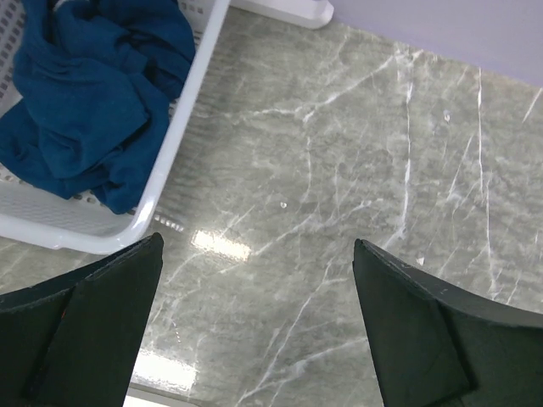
Along the line the hand is pointing, how far ahead of the fingertips does the basket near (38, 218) lie?

9.5 cm

Based on this wrist cam shot, is the basket left of where the TCP is now?

yes

